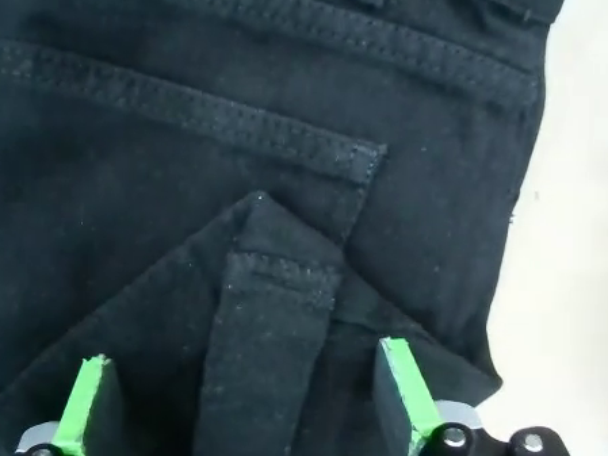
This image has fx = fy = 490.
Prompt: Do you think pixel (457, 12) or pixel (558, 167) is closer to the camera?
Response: pixel (457, 12)

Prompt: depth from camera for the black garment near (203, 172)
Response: roughly 14.1cm

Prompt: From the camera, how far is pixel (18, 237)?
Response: roughly 12.8cm

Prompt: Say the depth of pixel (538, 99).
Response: roughly 16.0cm

